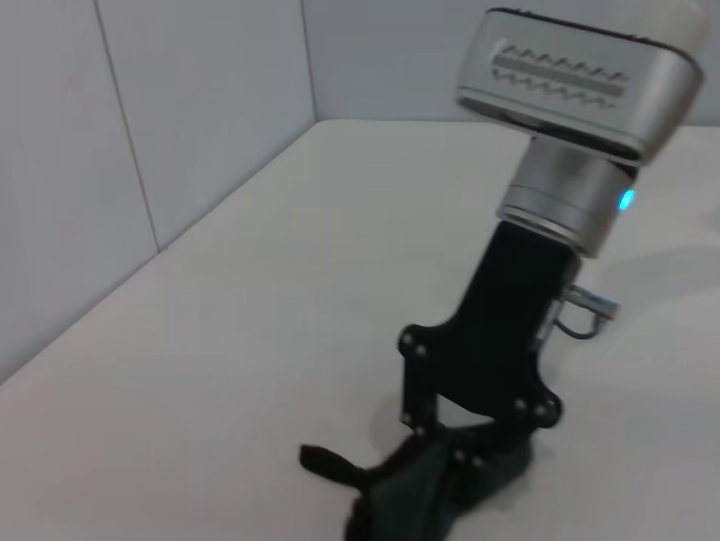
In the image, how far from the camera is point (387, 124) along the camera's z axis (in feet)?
3.143

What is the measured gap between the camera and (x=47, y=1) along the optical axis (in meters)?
0.524

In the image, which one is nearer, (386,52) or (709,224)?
(709,224)

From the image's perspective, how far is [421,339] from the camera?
1.271ft

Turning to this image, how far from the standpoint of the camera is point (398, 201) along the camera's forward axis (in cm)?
74.9

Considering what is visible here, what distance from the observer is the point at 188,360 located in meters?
0.536

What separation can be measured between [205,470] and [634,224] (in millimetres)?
443

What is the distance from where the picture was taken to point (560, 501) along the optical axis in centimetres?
39.8

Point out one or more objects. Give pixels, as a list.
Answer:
- rag (398, 507)

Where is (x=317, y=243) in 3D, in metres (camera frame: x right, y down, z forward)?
(-0.039, -0.025, 0.682)

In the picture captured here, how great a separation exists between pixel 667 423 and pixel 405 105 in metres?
0.601

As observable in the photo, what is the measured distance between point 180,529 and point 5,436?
0.156 meters

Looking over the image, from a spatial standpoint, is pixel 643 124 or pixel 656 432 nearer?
pixel 643 124

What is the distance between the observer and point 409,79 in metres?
0.926

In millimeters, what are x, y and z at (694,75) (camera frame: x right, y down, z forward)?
(140, -82, 310)

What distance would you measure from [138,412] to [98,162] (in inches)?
8.72

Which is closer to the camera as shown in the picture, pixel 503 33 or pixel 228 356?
pixel 503 33

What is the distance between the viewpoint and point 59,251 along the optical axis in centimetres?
57.1
